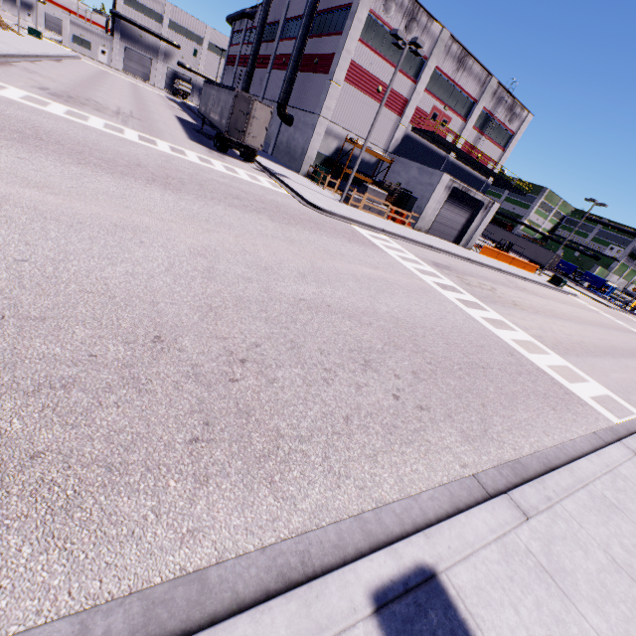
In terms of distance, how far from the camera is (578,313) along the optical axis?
85.9ft

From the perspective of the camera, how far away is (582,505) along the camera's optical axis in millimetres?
4523

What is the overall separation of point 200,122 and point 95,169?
34398 mm

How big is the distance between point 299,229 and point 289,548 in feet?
37.7

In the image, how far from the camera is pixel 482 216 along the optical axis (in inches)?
1206

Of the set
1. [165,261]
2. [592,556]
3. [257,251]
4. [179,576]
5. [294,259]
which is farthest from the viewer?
[294,259]

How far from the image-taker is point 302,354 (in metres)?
5.42

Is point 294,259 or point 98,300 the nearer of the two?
point 98,300

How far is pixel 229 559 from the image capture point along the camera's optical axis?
8.22 ft

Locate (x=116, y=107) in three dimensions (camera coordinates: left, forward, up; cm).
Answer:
(1326, 2095, 1385)

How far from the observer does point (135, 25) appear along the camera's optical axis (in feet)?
208

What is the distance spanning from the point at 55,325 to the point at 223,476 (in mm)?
2790

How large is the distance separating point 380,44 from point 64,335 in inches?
1271

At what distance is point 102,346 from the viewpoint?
12.7 ft

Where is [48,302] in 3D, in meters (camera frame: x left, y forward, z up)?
(3.50, 4.12, 0.20)

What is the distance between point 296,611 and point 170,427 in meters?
2.00

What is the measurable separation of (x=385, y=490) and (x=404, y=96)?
112 feet

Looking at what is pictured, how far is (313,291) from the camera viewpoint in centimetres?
792

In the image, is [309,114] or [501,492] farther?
[309,114]

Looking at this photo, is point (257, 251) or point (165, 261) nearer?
point (165, 261)

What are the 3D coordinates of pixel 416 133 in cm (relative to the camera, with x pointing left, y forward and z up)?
(-974, 3131, 1815)

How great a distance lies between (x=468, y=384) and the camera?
698 centimetres

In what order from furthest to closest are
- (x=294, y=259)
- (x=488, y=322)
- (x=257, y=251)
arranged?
(x=488, y=322)
(x=294, y=259)
(x=257, y=251)
